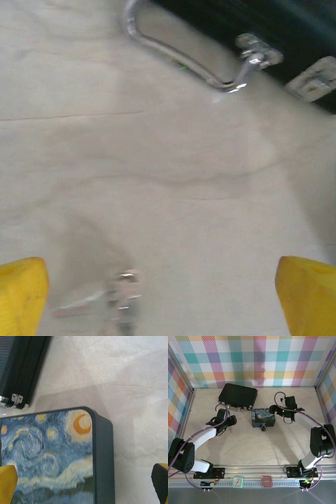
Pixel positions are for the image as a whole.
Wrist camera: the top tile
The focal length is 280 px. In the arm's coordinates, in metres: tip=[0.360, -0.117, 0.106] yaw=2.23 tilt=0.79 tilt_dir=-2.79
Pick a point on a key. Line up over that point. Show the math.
Key: at (117, 301)
Going straight down, the gripper lands at: (120, 262)
Offset right in the image ≈ 0.000 m
Offset up in the image ≈ -0.023 m
Image right, in the arm's axes = (cos(yaw), sin(yaw)) = (cos(2.23), sin(2.23)) = (-0.612, 0.790)
Image up, in the arm's axes = (-sin(yaw), cos(yaw)) = (-0.790, -0.612)
Move = offset right × image right + offset up × image up = 0.000 × (-0.612, 0.790) + (-0.023) × (-0.790, -0.612) = (0.018, 0.014) m
Goal = tip + move = (0.360, -0.117) + (0.018, 0.014) = (0.378, -0.103) m
Length of the move = √(0.018² + 0.014²) = 0.023 m
Lined up before moving (within 0.02 m)? 0.023 ≥ 0.02, so no
